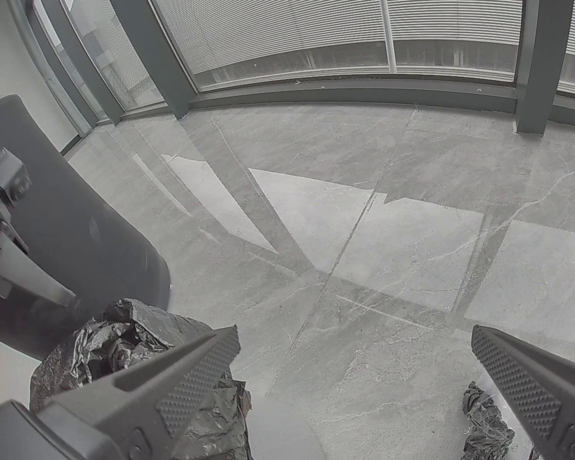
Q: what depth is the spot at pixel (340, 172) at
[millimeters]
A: 510 millimeters
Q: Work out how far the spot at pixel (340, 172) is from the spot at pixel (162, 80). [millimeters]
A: 1152 millimeters
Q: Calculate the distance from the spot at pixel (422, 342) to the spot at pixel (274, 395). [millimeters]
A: 209 millimeters
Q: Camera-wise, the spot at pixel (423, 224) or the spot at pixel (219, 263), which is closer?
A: The spot at pixel (423, 224)
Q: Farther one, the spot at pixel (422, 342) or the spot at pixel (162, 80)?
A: The spot at pixel (162, 80)
